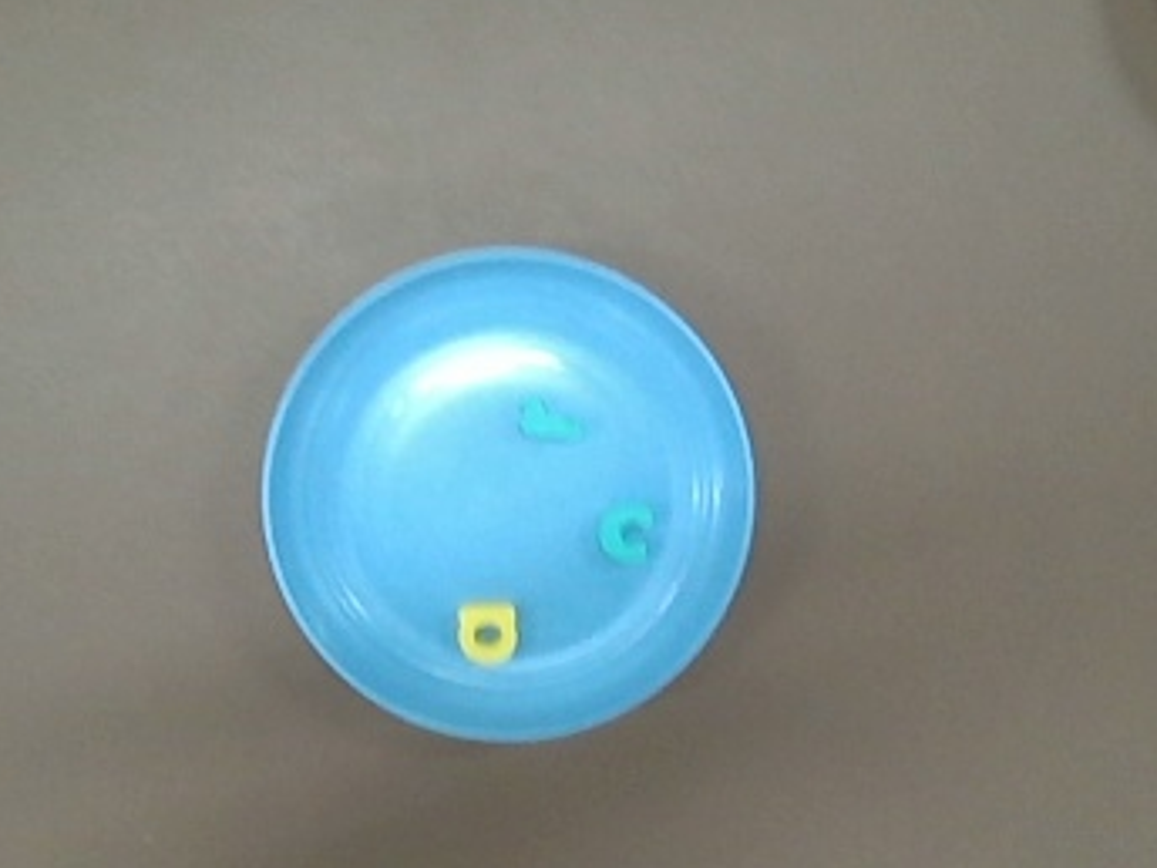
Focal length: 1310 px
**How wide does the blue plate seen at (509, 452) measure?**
I'd say 19.8 centimeters.

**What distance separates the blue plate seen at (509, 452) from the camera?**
Approximately 54.0 centimeters.

